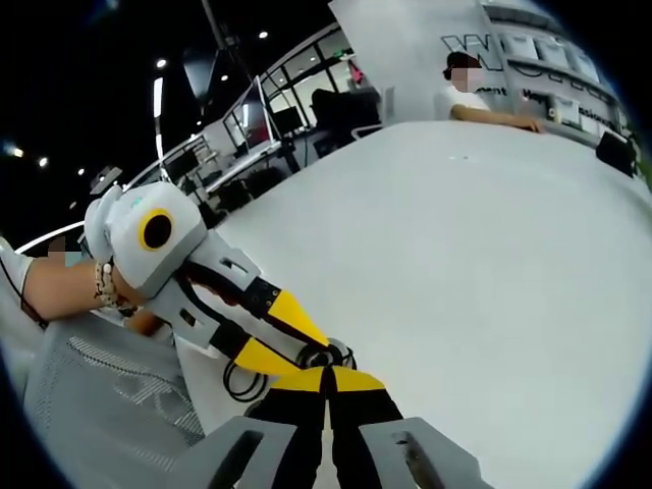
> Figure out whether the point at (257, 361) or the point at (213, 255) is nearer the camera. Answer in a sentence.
In the comparison between the point at (213, 255) and the point at (257, 361), the closer to the camera is the point at (257, 361).
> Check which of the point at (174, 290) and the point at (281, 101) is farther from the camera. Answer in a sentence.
When the point at (174, 290) and the point at (281, 101) are compared by camera distance, the farther is the point at (281, 101).
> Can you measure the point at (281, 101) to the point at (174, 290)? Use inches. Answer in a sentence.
The point at (281, 101) and the point at (174, 290) sit about 164.7 inches from each other.
